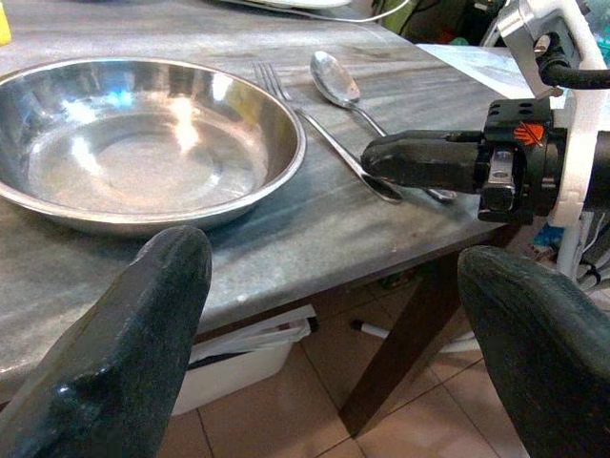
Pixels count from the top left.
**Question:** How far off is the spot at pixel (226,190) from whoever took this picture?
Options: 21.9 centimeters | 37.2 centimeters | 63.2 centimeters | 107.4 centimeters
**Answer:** 21.9 centimeters

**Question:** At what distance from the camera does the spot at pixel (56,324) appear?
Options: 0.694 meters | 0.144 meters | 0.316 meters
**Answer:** 0.144 meters

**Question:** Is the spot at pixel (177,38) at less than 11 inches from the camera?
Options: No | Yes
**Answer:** No

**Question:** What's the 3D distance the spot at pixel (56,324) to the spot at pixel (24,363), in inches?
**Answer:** 0.6 inches.

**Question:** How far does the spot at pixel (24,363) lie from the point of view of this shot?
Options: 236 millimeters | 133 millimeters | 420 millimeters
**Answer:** 133 millimeters

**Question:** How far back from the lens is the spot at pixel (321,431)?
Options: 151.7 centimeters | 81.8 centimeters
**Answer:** 81.8 centimeters

